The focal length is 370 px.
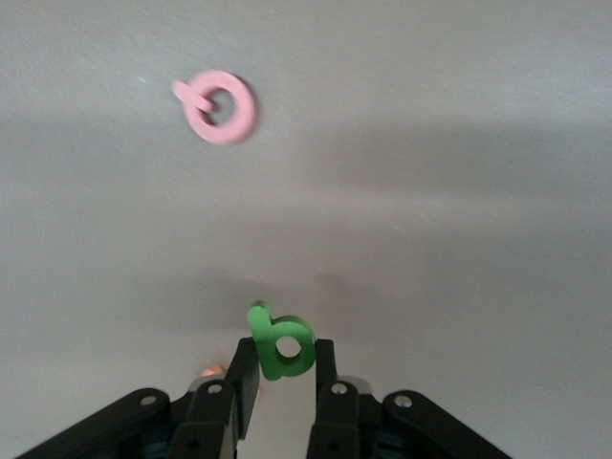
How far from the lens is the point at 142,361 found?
23.2cm

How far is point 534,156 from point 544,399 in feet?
0.464

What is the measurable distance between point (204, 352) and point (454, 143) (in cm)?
18.3

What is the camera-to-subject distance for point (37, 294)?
0.224 m

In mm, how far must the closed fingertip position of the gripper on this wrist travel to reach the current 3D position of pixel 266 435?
104

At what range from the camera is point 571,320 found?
19.8 cm

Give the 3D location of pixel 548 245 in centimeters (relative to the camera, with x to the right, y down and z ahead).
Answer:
(12.2, 0.6, 18.7)

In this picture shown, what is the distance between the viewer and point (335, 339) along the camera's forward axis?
0.214 metres

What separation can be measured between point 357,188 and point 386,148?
0.024 metres

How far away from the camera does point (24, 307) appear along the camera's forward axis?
0.227 metres

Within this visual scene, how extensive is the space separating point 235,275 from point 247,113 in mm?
88

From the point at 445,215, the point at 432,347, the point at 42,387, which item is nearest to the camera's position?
the point at 445,215

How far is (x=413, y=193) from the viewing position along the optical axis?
18.6 cm

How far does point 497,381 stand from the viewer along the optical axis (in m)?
0.212

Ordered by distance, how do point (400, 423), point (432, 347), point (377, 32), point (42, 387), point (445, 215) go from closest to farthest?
point (400, 423), point (377, 32), point (445, 215), point (432, 347), point (42, 387)

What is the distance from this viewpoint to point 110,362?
234mm

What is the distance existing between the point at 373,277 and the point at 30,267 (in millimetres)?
202

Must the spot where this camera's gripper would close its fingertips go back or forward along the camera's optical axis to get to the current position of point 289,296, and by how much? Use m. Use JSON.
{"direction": "forward", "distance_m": 0.044}

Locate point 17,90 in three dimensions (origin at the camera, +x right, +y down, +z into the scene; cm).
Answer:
(-14.9, -7.3, 18.9)

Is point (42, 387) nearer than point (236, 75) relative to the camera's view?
No

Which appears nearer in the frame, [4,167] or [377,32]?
[377,32]

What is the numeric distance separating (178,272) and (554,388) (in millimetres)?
225

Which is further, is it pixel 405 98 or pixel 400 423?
pixel 405 98

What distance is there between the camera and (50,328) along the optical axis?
0.230m

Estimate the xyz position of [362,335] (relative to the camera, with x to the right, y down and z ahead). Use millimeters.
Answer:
(31, 58, 212)

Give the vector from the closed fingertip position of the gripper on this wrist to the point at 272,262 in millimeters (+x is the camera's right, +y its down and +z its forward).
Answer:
(-10, -46, 39)

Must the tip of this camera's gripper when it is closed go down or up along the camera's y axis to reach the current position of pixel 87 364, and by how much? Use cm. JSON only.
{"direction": "down", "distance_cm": 2.2}
